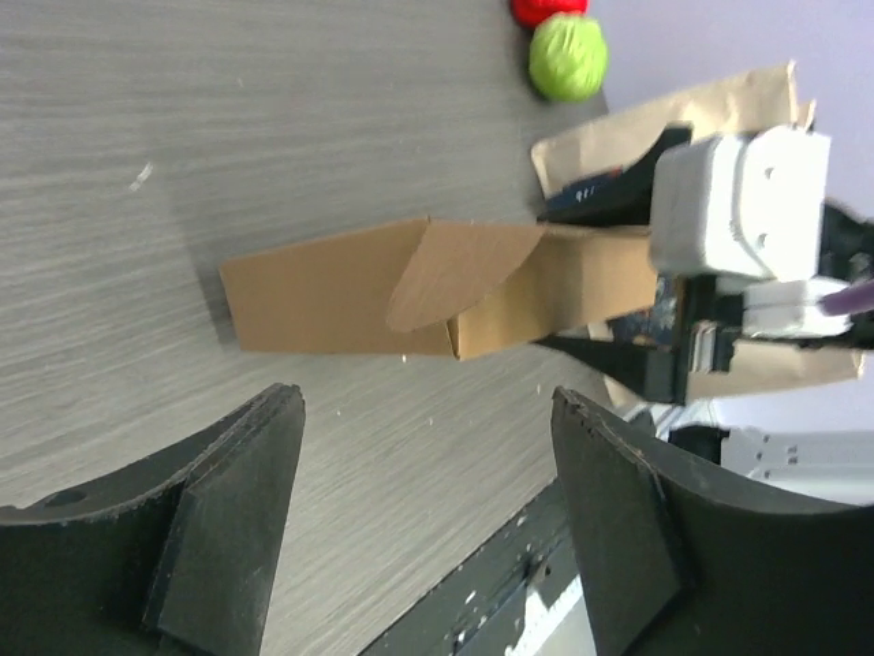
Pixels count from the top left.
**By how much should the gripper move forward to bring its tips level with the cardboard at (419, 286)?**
7.5 cm.

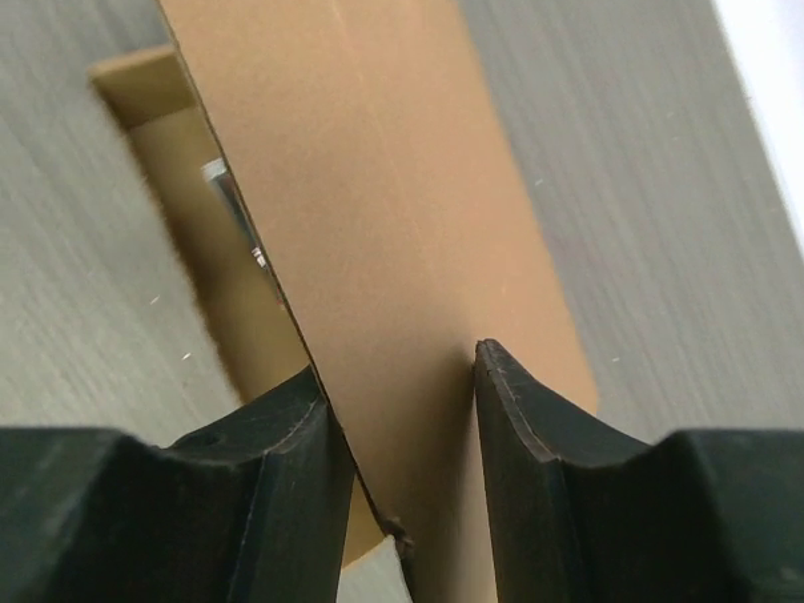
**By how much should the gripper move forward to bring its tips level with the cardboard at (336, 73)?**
4.2 cm.

